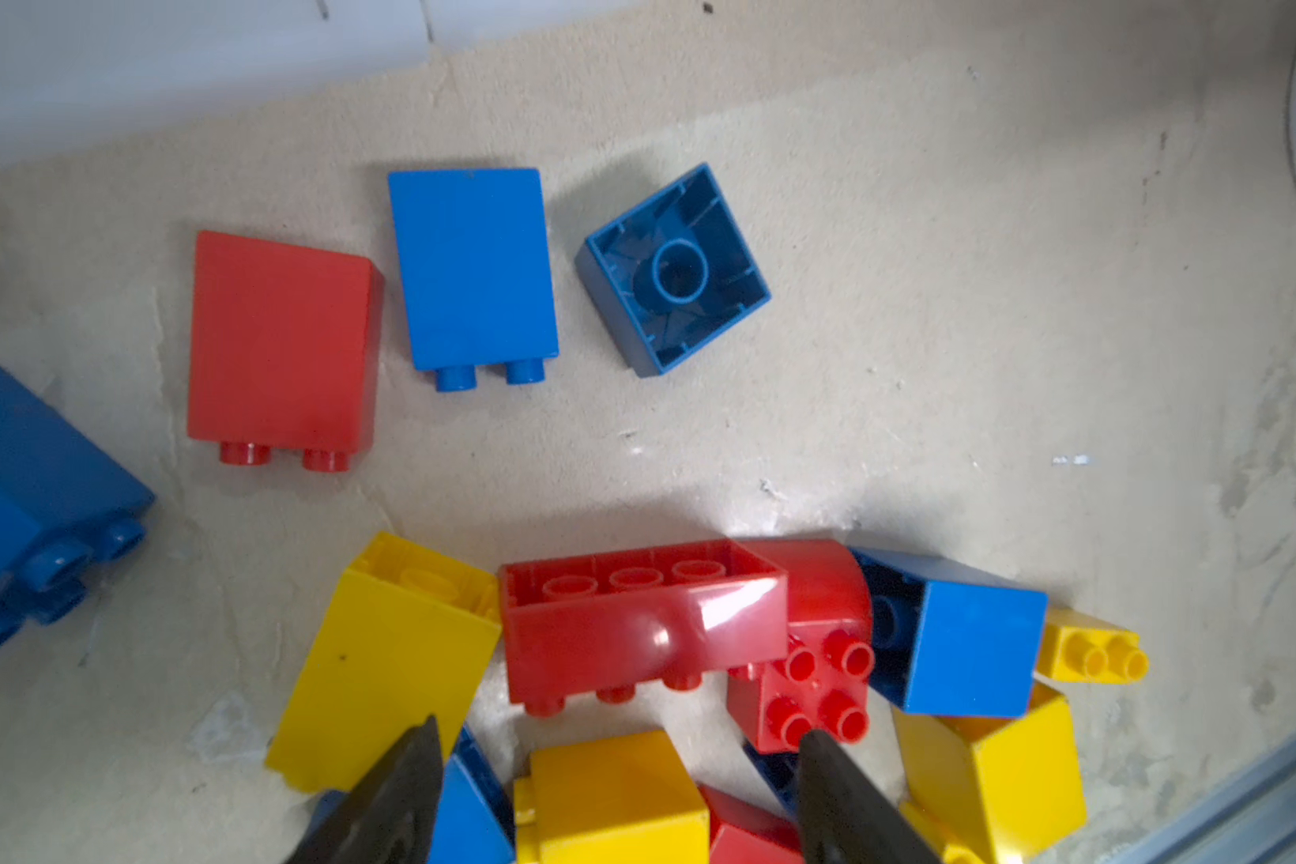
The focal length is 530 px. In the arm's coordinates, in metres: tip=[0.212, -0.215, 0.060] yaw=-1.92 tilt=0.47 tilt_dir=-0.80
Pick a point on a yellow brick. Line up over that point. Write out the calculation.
Yellow brick: pixel (406, 640)
Going straight down, the gripper lands at: (596, 712)
Gap right in the picture ≈ -0.037 m
Gap up in the picture ≈ 0.017 m
Picture right, in the arm's axes = (cos(yaw), sin(yaw)) = (cos(-1.92), sin(-1.92)) = (-0.342, -0.940)
Picture up, in the arm's axes = (-sin(yaw), cos(yaw)) = (0.940, -0.342)
Move = gap right × picture right + gap up × picture up = -0.037 × (-0.342, -0.940) + 0.017 × (0.940, -0.342) = (0.029, 0.029) m
Target = tip + move = (0.212, -0.215) + (0.029, 0.029) = (0.241, -0.186) m
Distance to move = √(0.029² + 0.029²) = 0.041 m
Lined up before the move (within 0.02 m)? 0.041 ≥ 0.02, so no
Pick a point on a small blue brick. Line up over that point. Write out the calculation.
Small blue brick: pixel (959, 624)
Going straight down, the gripper lands at: (596, 712)
Gap right in the picture ≈ 0.092 m
Gap up in the picture ≈ 0.011 m
Picture right, in the arm's axes = (cos(yaw), sin(yaw)) = (cos(-1.92), sin(-1.92)) = (-0.342, -0.940)
Picture up, in the arm's axes = (-sin(yaw), cos(yaw)) = (0.940, -0.342)
Move = gap right × picture right + gap up × picture up = 0.092 × (-0.342, -0.940) + 0.011 × (0.940, -0.342) = (-0.021, -0.090) m
Target = tip + move = (0.212, -0.215) + (-0.021, -0.090) = (0.191, -0.305) m
Distance to move = √((-0.021)² + (-0.090)²) = 0.092 m
Lined up before the move (within 0.02 m)? 0.092 ≥ 0.02, so no
